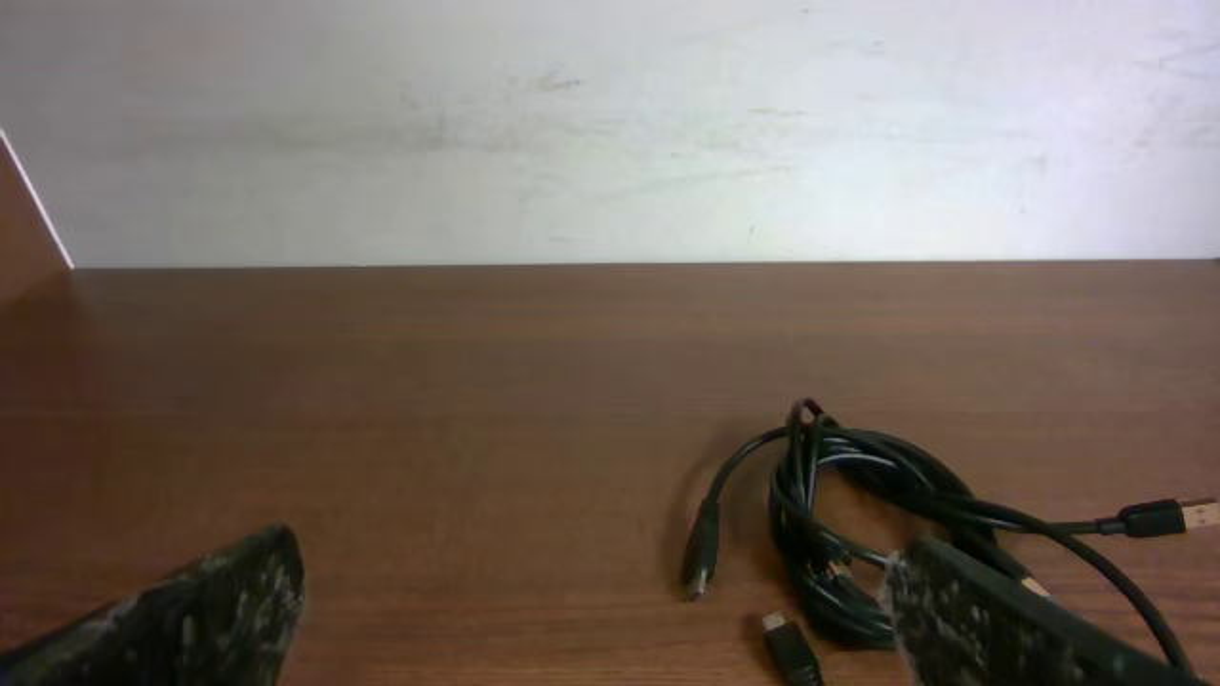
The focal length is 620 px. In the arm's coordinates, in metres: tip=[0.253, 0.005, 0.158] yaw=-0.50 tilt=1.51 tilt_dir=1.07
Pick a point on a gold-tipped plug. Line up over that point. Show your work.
Gold-tipped plug: at (1165, 515)
Going straight down, the gripper lands: below the image
Offset right in the image ~ 0.281 m
Offset up in the image ~ 0.165 m
Image right, in the arm's axes = (cos(yaw), sin(yaw)) = (cos(-0.50), sin(-0.50)) = (0.878, -0.479)
Image up, in the arm's axes = (-sin(yaw), cos(yaw)) = (0.479, 0.878)
Move = offset right * image right + offset up * image up = 0.281 * (0.878, -0.479) + 0.165 * (0.479, 0.878) = (0.326, 0.010) m
New position = tip + move = (0.253, 0.005) + (0.326, 0.010) = (0.579, 0.015) m
Distance to move = sqrt(0.326**2 + 0.010**2) = 0.326 m
Lined up to begin with (within 0.02 m)? 0.326 >= 0.02, so no
